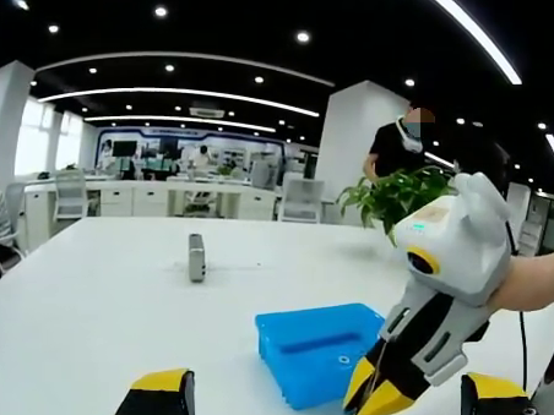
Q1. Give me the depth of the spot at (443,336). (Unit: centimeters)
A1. Approximately 13.3cm.

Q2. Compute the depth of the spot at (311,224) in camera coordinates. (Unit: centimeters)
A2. Estimated at 124.2cm.

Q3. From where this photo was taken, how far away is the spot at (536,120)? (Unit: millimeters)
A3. That's 1961mm.

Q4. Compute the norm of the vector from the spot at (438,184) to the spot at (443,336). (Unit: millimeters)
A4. approx 690mm

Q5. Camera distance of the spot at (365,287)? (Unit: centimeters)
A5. I'd say 53.7cm.

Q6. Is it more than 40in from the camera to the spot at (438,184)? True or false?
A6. False.

